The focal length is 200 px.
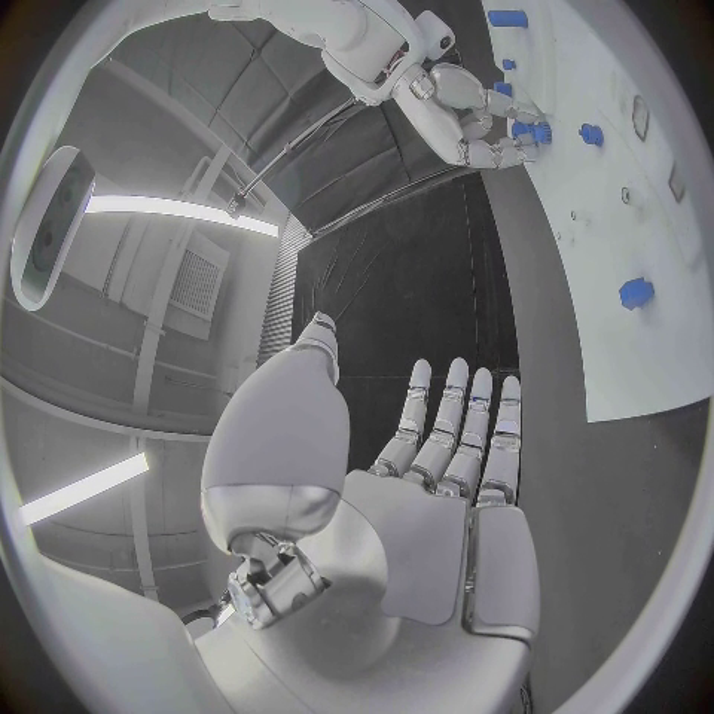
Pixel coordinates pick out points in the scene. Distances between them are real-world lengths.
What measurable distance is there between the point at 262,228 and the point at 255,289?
0.529 metres

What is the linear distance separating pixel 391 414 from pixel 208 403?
202.1 centimetres

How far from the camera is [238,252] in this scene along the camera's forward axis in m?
2.020

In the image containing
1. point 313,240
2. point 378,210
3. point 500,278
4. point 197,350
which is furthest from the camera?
point 197,350

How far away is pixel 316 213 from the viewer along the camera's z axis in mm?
1297

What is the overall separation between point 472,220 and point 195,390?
251.8 cm

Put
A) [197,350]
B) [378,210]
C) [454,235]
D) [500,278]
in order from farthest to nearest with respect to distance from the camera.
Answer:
[197,350] > [378,210] > [454,235] > [500,278]

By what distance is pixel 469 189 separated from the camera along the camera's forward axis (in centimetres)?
72.7

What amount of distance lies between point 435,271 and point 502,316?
1.058ft

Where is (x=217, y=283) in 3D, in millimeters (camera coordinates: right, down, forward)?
(-1571, -668, 1858)

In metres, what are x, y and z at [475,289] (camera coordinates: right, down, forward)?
(0.444, -0.216, 0.695)

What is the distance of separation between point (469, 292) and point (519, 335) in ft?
1.328

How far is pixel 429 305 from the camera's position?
0.817 m

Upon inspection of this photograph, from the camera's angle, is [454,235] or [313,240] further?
[313,240]

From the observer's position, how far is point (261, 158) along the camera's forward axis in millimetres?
830

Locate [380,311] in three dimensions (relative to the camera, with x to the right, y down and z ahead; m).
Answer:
(0.095, -0.186, 0.979)

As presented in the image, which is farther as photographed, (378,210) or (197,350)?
(197,350)

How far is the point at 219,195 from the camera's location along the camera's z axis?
6.081 feet

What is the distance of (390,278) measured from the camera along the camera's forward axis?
0.963 meters

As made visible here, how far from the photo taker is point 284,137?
0.740 meters

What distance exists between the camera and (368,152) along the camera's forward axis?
2.911 ft

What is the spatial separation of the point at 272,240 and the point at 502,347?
7.560 ft

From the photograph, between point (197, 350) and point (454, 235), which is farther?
point (197, 350)
